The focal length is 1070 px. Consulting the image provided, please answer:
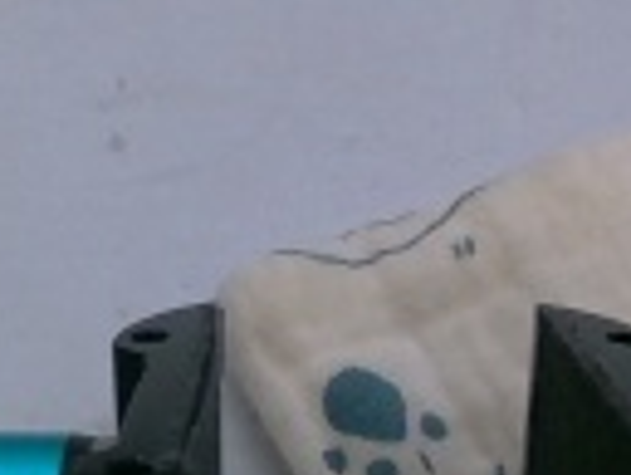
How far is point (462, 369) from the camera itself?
5.21 inches

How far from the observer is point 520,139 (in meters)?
0.157

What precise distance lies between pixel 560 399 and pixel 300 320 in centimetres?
4.9

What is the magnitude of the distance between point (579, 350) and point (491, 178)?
0.063 metres

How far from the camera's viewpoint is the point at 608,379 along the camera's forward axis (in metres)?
0.086

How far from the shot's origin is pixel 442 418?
12.8cm

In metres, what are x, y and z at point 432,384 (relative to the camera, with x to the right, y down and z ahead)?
(0.014, 0.018, 0.131)

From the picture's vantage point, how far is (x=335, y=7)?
17.7cm

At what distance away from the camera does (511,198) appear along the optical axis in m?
0.150

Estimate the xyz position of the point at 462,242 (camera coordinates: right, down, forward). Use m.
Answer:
(0.020, 0.001, 0.145)

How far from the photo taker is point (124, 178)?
0.154 m

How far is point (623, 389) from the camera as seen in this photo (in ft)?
0.276

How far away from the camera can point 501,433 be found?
0.416 feet

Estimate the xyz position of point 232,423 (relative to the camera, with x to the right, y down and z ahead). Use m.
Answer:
(-0.010, 0.023, 0.128)
